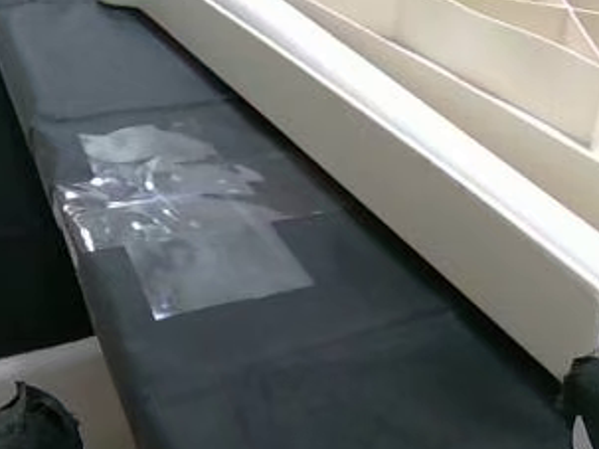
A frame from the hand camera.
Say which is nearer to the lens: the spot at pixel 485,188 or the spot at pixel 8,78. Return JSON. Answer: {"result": "spot at pixel 485,188"}
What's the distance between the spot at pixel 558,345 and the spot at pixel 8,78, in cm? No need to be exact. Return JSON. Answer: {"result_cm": 35}
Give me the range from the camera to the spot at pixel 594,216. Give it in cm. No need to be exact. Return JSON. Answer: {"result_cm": 27}
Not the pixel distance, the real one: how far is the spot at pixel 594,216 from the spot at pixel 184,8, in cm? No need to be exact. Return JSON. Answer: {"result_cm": 28}
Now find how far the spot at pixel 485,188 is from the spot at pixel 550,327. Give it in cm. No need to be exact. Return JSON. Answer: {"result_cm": 5}
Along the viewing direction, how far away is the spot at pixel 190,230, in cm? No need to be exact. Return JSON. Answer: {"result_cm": 29}
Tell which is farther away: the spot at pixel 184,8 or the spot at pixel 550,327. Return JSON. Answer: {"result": "spot at pixel 184,8"}
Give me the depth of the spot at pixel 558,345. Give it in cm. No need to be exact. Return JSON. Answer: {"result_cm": 22}
